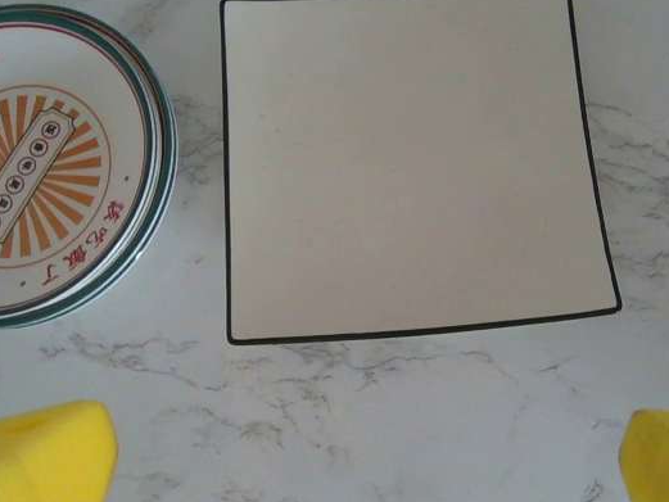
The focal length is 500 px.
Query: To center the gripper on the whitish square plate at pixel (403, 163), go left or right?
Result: Right
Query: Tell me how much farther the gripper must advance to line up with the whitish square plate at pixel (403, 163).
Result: 23.7 cm
